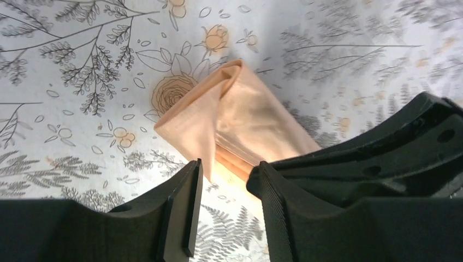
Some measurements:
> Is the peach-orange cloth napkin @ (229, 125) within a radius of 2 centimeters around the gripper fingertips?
No
